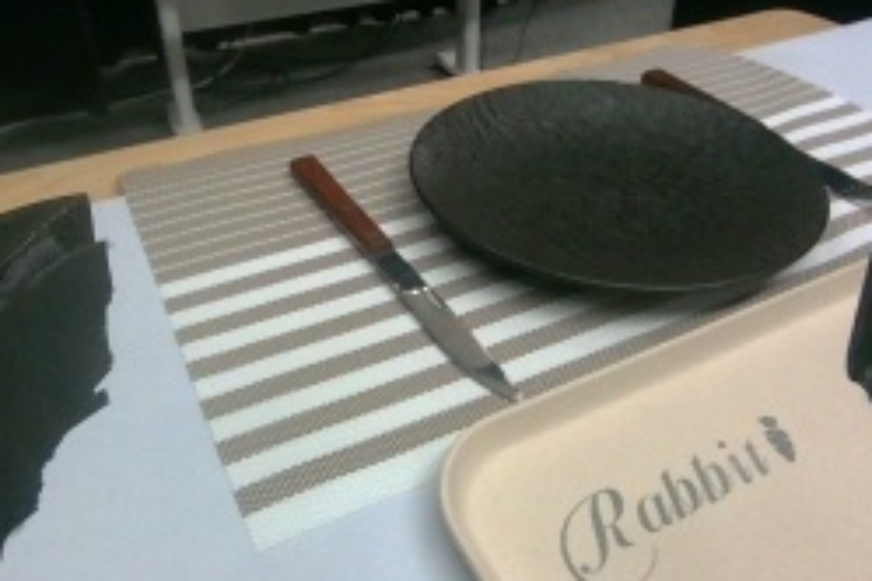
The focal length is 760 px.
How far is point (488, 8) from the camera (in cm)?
251.2
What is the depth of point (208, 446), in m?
0.273
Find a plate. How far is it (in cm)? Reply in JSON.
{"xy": [614, 187], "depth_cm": 40.5}
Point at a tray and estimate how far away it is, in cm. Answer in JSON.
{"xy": [702, 488], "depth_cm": 25.3}
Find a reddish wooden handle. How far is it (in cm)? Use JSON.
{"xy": [309, 173], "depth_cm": 41.9}
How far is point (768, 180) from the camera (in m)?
0.394
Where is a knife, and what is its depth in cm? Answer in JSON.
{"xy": [418, 295], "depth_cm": 33.8}
